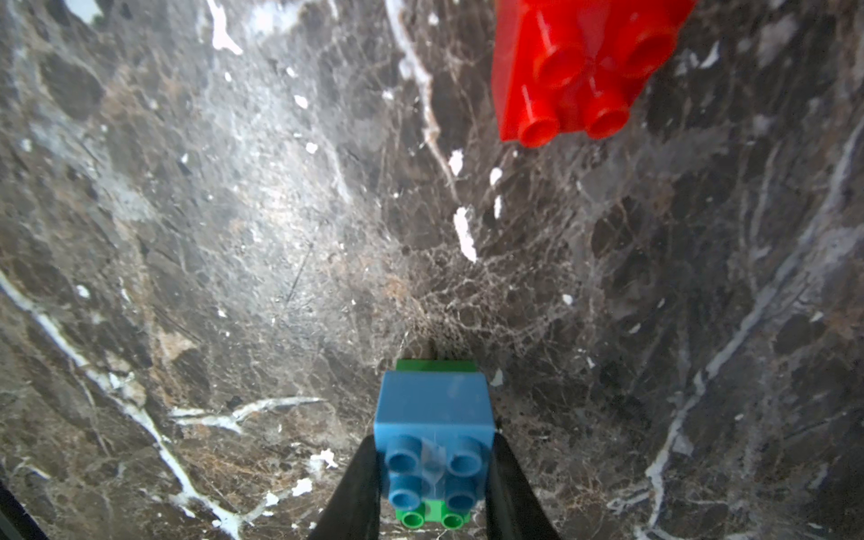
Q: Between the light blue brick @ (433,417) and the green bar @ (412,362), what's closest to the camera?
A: It looks like the light blue brick is nearer.
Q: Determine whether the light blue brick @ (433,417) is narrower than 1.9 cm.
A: nope
